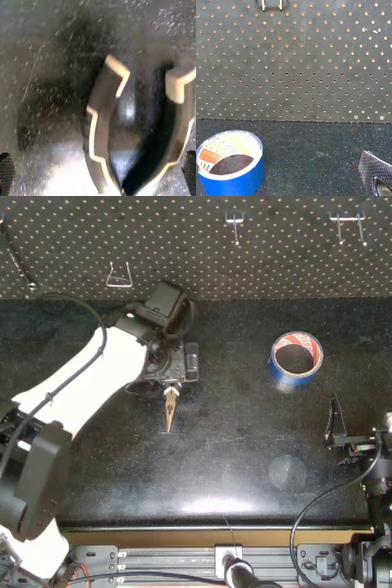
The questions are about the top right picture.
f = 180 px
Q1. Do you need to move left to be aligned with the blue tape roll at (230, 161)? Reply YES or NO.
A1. YES

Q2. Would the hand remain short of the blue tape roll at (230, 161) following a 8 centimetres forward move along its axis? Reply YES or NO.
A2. YES

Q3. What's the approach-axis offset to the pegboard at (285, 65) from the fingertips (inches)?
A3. approx. 10 inches

